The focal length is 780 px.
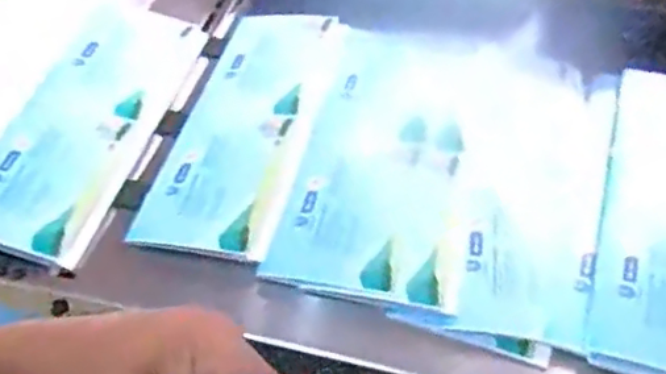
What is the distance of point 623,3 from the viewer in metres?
0.732

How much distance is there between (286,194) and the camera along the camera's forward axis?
0.632 m

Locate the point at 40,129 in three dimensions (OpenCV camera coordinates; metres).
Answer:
(-0.256, -0.050, 0.677)

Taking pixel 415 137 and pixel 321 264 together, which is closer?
pixel 321 264

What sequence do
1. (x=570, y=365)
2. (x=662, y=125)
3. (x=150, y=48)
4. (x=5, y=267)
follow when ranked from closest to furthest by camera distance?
(x=570, y=365)
(x=5, y=267)
(x=662, y=125)
(x=150, y=48)

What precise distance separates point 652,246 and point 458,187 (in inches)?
5.96

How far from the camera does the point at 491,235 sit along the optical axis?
60.2 centimetres

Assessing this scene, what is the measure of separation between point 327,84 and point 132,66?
19.0 centimetres

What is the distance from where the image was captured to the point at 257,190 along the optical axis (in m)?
0.635

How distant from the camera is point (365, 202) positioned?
2.040 feet

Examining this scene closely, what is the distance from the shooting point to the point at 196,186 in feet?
2.110

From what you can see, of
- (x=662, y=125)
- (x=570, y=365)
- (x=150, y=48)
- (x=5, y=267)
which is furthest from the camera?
(x=150, y=48)

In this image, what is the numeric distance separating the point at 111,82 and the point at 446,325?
39.0 centimetres

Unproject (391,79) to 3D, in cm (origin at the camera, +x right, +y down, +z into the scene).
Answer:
(5.4, -9.8, 71.7)

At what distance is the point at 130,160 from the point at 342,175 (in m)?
0.183

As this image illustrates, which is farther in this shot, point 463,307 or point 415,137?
point 415,137

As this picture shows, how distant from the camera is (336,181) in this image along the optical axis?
2.107 ft

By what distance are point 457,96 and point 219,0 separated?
1.016 ft

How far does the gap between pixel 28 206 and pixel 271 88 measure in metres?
0.239

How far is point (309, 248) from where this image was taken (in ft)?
1.949

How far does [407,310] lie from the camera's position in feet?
1.831

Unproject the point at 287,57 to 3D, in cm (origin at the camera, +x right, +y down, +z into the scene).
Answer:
(-4.4, -12.5, 75.4)

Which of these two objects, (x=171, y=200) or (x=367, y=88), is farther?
(x=367, y=88)
